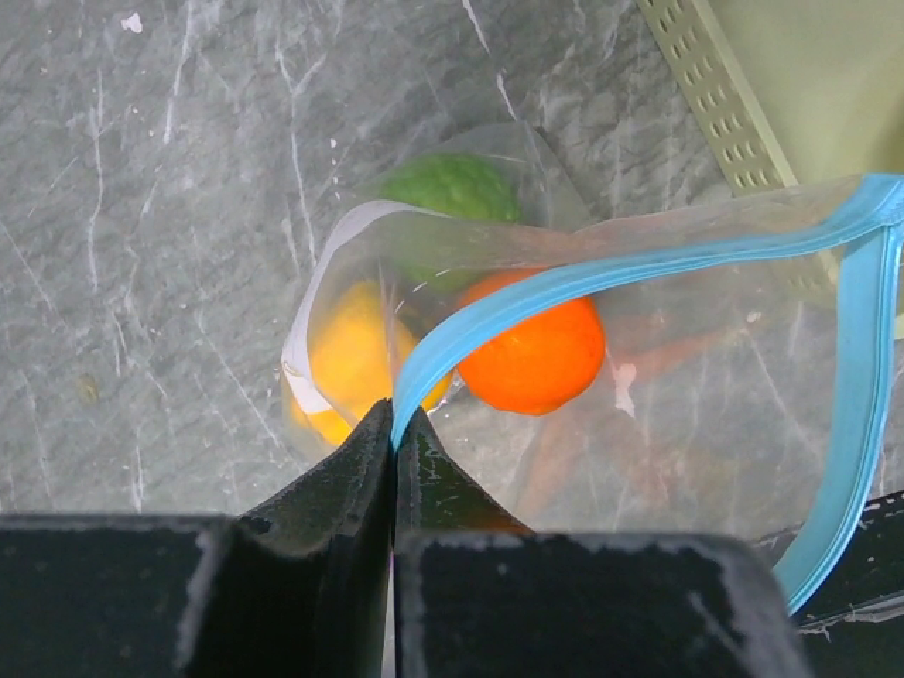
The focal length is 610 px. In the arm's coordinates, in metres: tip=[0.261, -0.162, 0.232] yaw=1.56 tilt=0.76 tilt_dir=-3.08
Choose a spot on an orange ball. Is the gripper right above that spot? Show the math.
Orange ball: at (533, 359)
Where the gripper would land: (437, 323)
Error right in the picture ~ 0.046 m
Error up in the picture ~ -0.004 m
Picture right, in the arm's axes = (cos(yaw), sin(yaw)) = (cos(1.56), sin(1.56)) = (0.011, 1.000)
Picture up, in the arm's axes = (-sin(yaw), cos(yaw)) = (-1.000, 0.011)
Move = error right * picture right + error up * picture up = 0.046 * (0.011, 1.000) + (-0.004) * (-1.000, 0.011) = (0.005, 0.046) m
Target = tip + move = (0.261, -0.162) + (0.005, 0.046) = (0.266, -0.116) m
Length of the move = sqrt(0.005**2 + 0.046**2) = 0.046 m
Lined up (within 0.02 m)? 0.046 >= 0.02, so no
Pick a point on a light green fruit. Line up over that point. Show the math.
Light green fruit: at (455, 182)
Where the gripper would land: (437, 323)
Error right in the picture ~ 0.010 m
Error up in the picture ~ 0.075 m
Picture right, in the arm's axes = (cos(yaw), sin(yaw)) = (cos(1.56), sin(1.56)) = (0.011, 1.000)
Picture up, in the arm's axes = (-sin(yaw), cos(yaw)) = (-1.000, 0.011)
Move = error right * picture right + error up * picture up = 0.010 * (0.011, 1.000) + 0.075 * (-1.000, 0.011) = (-0.075, 0.011) m
Target = tip + move = (0.261, -0.162) + (-0.075, 0.011) = (0.186, -0.151) m
Length of the move = sqrt((-0.075)**2 + 0.011**2) = 0.076 m
Lined up before moving (within 0.02 m)? 0.076 >= 0.02, so no
